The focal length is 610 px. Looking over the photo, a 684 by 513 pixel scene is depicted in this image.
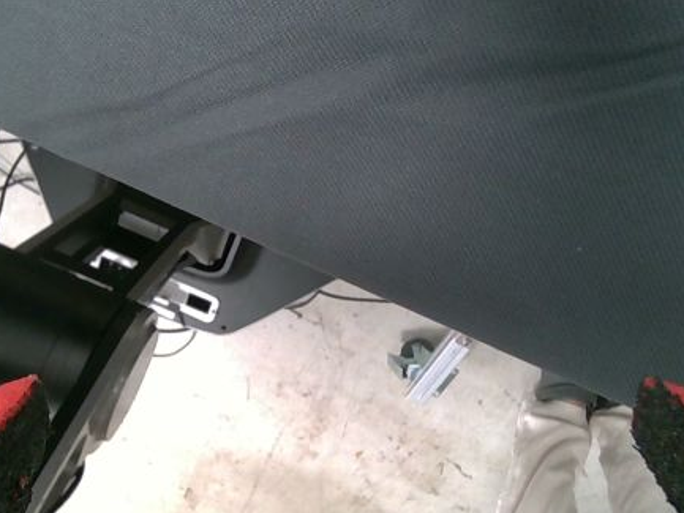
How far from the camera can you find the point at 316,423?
1566 mm

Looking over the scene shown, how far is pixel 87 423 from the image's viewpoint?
1.309 feet

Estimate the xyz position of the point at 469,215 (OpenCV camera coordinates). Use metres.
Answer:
(0.032, -0.010, 0.156)

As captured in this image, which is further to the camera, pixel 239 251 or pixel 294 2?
pixel 239 251

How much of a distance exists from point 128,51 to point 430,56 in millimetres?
71

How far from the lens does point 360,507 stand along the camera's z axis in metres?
1.750

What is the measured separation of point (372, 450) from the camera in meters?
1.590

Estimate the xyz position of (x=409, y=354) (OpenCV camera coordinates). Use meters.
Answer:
(0.139, 0.205, 1.290)

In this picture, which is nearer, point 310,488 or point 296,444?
point 296,444

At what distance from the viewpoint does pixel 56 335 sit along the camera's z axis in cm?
42.1

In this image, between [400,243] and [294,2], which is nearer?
[294,2]

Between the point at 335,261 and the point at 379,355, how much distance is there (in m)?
1.241

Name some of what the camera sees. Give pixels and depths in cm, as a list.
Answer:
- dark mat (409, 60): 13.6 cm

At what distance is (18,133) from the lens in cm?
16.0

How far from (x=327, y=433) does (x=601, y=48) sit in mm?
1538

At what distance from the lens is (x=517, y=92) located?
0.136m

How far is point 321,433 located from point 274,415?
5.15 inches

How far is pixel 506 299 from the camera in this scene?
0.168m
